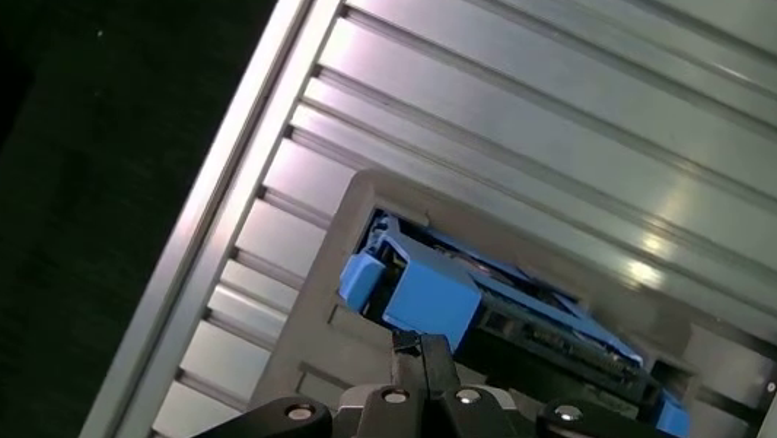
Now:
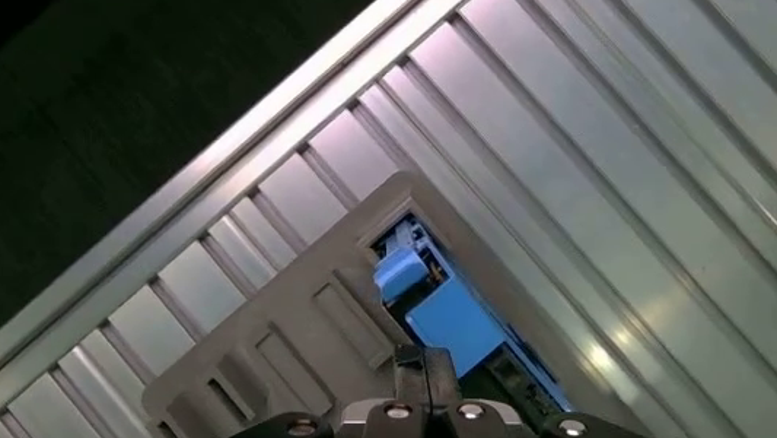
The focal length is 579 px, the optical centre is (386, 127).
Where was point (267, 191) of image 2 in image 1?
[247, 246]
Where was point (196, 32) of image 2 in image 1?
[146, 119]
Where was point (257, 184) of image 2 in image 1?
[234, 243]
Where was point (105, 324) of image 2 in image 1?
[153, 435]
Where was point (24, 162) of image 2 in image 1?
[42, 310]
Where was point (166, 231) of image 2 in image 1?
[173, 320]
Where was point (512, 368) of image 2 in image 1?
[503, 318]
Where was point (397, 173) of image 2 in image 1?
[354, 176]
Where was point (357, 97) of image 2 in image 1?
[289, 122]
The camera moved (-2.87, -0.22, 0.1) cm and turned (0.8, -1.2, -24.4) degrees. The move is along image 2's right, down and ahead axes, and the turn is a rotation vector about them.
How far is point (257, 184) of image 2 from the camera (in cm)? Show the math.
Match in image 1: (234, 243)
Lens distortion: small
With the camera's turn undone = (234, 243) rotated by (-0.8, 1.2, 24.4) degrees = (210, 180)
Parallax in x = 210 − 257 = -47 px
Pixels from centre = 210 − 386 = -176 px
Depth = (focal length × move right − pixels from centre × move ahead) ÷ parallax = (579 × (-2.87) − (-176) × 0.1) ÷ (-47) = (-1661.73 − (-17.6)) ÷ (-47) = -1644.13 ÷ (-47) = 35.0 cm
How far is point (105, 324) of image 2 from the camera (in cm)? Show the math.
Match in image 1: (153, 435)
Lens distortion: small
With the camera's turn undone = (153, 435) rotated by (-0.8, 1.2, 24.4) degrees = (58, 321)
Parallax in x = 58 − 105 = -47 px
Pixels from centre = 58 − 386 = -328 px
Depth = (focal length × move right − pixels from centre × move ahead) ÷ parallax = (579 × (-2.87) − (-328) × 0.1) ÷ (-47) = (-1661.73 − (-32.8)) ÷ (-47) = -1628.93 ÷ (-47) = 34.7 cm
